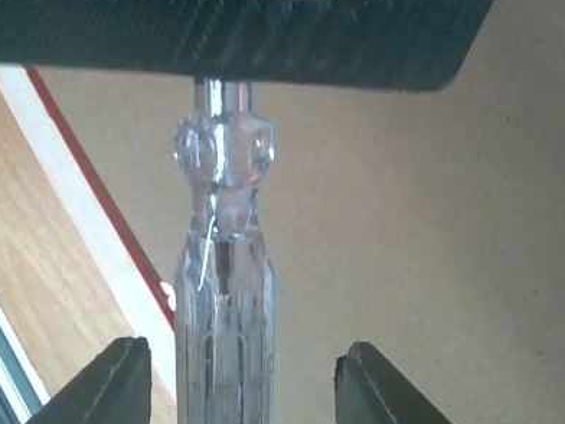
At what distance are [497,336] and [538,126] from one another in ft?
0.261

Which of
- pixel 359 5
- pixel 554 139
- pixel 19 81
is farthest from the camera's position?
pixel 19 81

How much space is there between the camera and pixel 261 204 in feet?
0.760

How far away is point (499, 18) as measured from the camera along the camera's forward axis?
0.716 feet

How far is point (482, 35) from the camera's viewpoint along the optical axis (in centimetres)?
21.9

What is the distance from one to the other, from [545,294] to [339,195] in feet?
0.272

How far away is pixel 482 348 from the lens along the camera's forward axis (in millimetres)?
219

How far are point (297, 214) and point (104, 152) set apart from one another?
8.9 cm

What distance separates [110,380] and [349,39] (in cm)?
5.2

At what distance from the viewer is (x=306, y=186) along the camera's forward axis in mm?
229

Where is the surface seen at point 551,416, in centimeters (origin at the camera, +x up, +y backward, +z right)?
(-7.3, -21.5, 9.6)

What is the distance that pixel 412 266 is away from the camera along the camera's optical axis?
0.222m

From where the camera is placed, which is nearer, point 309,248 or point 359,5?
point 359,5

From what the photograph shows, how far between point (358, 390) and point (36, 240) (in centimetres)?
21.5

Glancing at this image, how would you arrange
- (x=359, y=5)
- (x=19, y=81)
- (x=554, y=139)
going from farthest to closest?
(x=19, y=81)
(x=554, y=139)
(x=359, y=5)

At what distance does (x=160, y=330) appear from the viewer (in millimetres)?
238

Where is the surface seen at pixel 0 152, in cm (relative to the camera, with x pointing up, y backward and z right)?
(2.8, -26.0, -13.5)

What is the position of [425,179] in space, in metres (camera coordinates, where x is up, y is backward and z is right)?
(0.013, -0.222, 0.055)

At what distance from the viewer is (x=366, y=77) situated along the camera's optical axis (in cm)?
6.3

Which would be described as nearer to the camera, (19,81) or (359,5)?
(359,5)

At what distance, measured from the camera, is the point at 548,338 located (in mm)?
215

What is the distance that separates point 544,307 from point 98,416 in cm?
18.9
